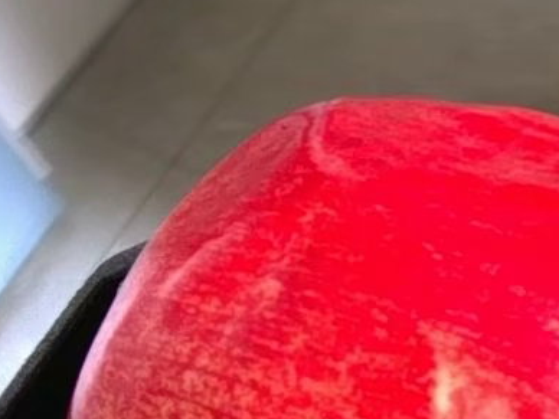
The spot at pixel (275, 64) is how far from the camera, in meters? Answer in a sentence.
The camera is separated from the spot at pixel (275, 64) by 1.457 m.
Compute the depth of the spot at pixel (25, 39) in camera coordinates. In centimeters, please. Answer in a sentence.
Relative to the camera, the spot at pixel (25, 39) sits at a depth of 126.8 cm.
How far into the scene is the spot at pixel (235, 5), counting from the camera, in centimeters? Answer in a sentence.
From where the picture was taken, the spot at pixel (235, 5) is about 152.8 cm away.
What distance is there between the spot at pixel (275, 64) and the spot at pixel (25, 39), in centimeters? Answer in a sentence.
Taking depth into account, the spot at pixel (275, 64) and the spot at pixel (25, 39) are 37.3 cm apart.
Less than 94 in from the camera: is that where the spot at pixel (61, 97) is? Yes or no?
Yes
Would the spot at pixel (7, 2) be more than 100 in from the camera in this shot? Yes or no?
No
